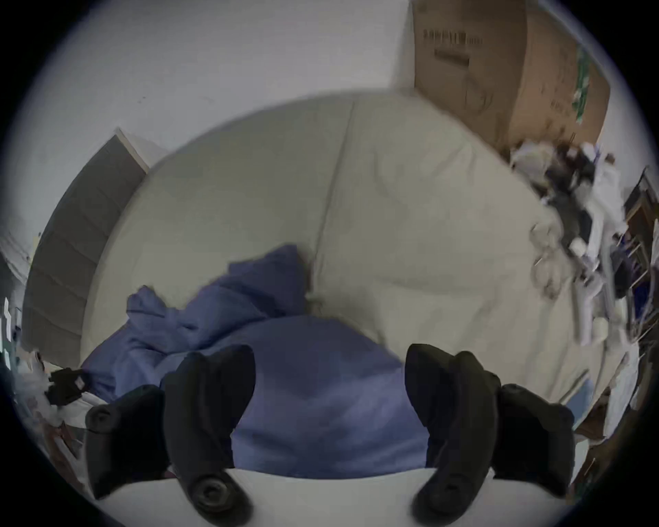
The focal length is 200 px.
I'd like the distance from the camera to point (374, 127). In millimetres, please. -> 378 mm
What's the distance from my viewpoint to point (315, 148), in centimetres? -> 36.0 cm
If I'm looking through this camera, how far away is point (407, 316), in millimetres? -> 189 mm
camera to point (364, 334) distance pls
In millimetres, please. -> 187 mm
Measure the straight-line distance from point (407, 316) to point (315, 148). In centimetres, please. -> 35.8 cm
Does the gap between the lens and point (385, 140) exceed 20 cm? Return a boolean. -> True
